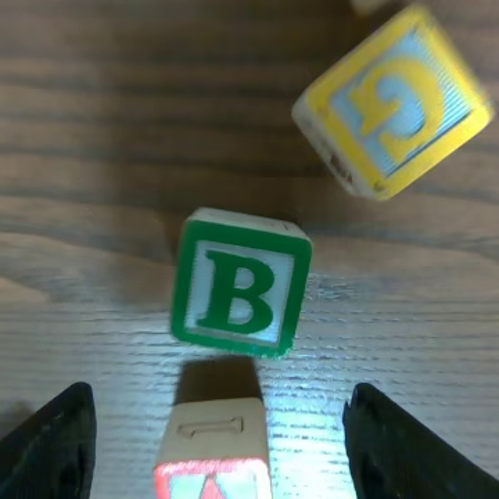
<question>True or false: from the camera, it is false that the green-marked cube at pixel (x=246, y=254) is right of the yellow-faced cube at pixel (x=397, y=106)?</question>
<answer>True.</answer>
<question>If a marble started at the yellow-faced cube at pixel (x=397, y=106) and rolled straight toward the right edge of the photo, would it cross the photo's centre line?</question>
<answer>No.</answer>
